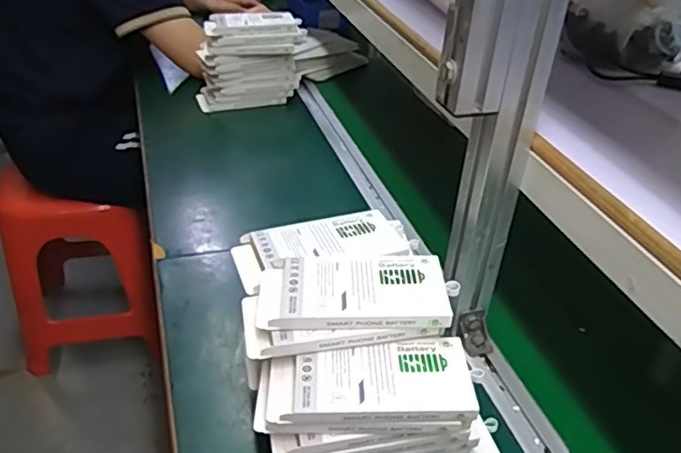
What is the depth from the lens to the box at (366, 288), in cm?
48.8
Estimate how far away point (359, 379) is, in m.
0.439
